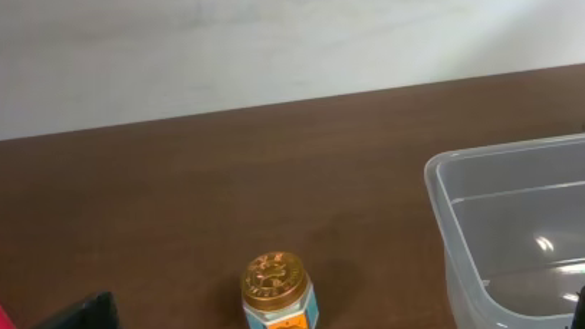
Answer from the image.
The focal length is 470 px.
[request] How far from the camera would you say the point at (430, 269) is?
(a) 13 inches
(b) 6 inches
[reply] a
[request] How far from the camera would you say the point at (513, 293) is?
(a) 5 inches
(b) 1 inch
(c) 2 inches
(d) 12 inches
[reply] d
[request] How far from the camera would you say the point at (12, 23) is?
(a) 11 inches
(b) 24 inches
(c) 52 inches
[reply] b
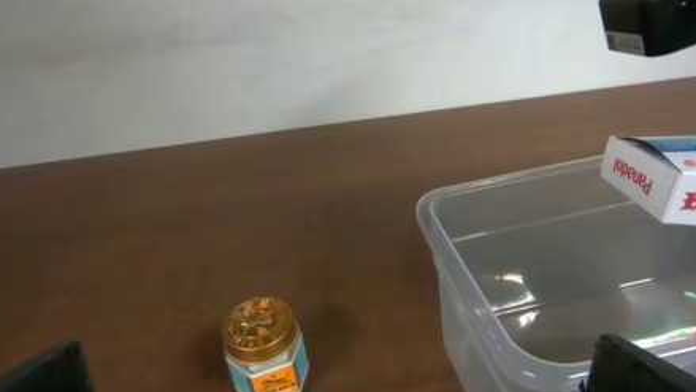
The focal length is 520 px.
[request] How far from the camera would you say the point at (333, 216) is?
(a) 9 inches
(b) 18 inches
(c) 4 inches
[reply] b
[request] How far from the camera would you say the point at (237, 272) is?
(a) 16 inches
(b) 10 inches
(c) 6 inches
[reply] a
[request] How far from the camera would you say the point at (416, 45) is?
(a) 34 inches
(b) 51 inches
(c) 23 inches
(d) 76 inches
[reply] c
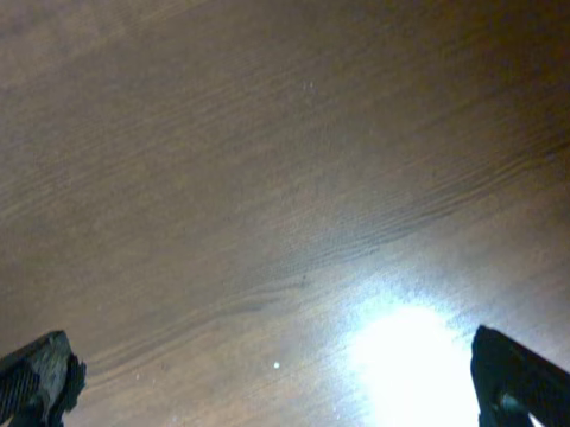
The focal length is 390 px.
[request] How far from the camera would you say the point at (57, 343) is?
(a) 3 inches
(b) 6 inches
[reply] a
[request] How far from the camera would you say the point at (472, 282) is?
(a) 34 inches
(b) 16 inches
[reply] b
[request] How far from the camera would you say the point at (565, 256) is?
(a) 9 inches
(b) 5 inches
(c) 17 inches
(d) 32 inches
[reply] c
